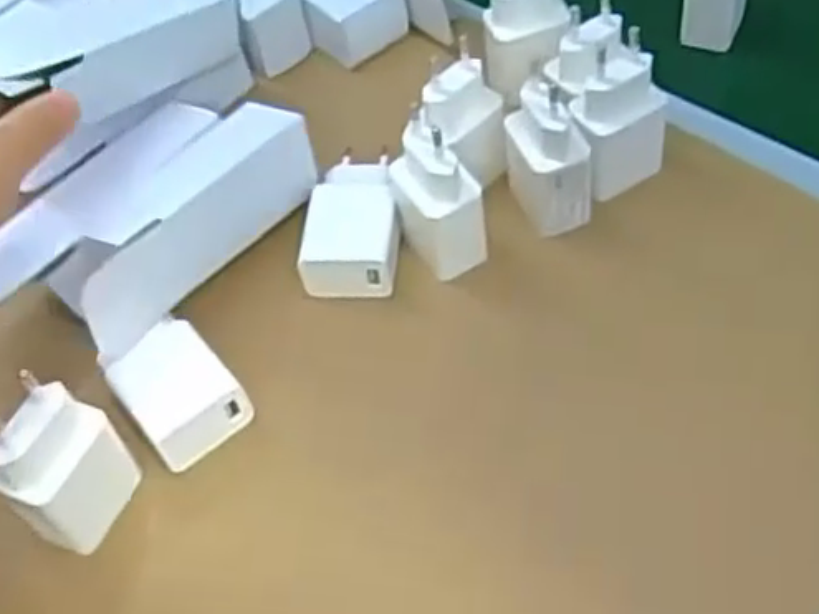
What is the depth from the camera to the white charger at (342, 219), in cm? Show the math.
Edge pixels: (348, 156), (348, 299)
Physical size across the line of sight ~ 6.5 cm
Size in the image = 299 - 156 = 143 px
Focal length ~ 1020 px
Depth = focal length * physical size / size in the image = 1020 * 6.5 / 143 = 46.4 cm
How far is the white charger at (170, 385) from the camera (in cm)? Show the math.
Edge pixels: (140, 339), (219, 446)
Physical size across the line of sight ~ 5.3 cm
Size in the image = sqrt((219 - 140)**2 + (446 - 339)**2) = 133 px
Depth = focal length * physical size / size in the image = 1020 * 5.3 / 133 = 40.6 cm
